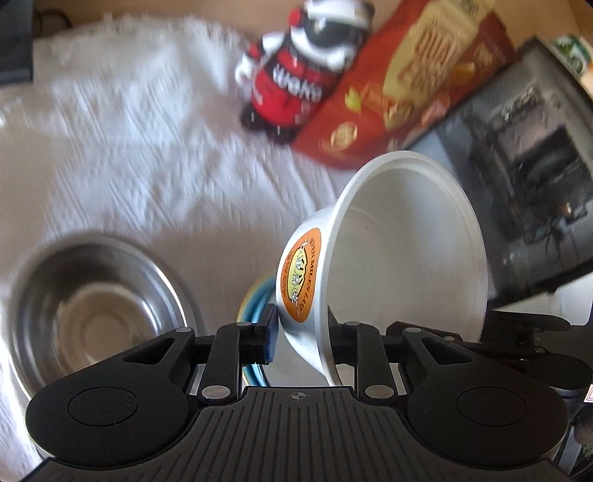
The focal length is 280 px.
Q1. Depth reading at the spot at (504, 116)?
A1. Roughly 32.6cm from the viewpoint.

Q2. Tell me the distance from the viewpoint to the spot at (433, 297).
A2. 16.9cm, roughly.

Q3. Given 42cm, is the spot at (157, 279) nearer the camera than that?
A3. yes

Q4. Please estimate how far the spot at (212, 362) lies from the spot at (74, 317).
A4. About 22.6cm.

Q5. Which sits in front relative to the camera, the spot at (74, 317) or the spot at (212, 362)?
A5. Should be the spot at (212, 362).

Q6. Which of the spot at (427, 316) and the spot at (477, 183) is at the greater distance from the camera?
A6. The spot at (477, 183) is further.

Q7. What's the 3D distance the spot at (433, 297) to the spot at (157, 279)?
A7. Around 21.3cm.

